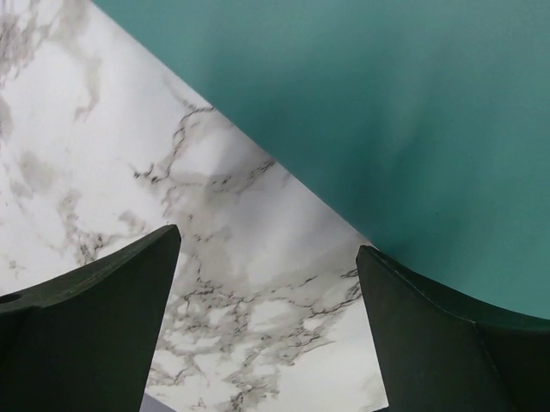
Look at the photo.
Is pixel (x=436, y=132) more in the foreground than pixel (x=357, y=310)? Yep
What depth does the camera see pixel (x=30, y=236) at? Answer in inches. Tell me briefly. Approximately 9.1 in.
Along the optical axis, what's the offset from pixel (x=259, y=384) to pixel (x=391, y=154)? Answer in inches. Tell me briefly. Close to -5.2 in.
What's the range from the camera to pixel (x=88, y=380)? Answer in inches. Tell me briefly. The depth is 3.2 in.
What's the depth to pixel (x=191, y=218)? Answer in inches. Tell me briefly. That's 7.1 in.
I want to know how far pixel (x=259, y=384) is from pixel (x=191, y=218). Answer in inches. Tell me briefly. 6.3 in
